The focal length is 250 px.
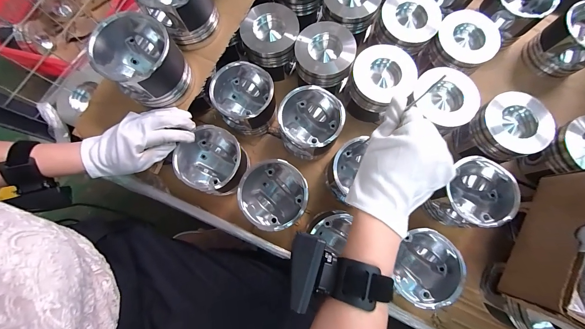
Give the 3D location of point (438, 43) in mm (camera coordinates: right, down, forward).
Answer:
(285, -236, 483)

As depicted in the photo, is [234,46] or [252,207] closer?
[252,207]

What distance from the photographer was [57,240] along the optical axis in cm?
22.7

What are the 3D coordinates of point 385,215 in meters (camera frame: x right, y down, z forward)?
(0.087, 0.047, 0.233)

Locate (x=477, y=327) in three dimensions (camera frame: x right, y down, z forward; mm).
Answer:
(327, 289, 440)

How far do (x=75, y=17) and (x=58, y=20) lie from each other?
6.1 centimetres

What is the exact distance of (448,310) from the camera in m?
0.45

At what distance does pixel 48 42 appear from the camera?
879mm

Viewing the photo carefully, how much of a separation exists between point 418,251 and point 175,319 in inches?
15.50

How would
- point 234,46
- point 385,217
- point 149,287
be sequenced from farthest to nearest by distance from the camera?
1. point 234,46
2. point 149,287
3. point 385,217

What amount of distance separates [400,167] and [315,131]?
0.27 m

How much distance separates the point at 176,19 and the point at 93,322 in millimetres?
423

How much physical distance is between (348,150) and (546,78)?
505mm

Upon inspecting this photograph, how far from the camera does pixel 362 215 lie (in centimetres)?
23.9

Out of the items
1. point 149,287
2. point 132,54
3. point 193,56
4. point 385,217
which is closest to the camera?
point 385,217

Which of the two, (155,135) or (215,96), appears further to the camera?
(215,96)

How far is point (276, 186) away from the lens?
460 mm

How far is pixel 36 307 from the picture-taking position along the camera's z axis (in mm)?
195

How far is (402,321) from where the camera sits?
41.5 cm

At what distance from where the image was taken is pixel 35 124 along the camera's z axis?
0.42m

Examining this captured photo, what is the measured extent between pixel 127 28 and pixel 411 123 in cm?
42.7

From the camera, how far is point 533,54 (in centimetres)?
54.7

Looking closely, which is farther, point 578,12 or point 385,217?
point 578,12
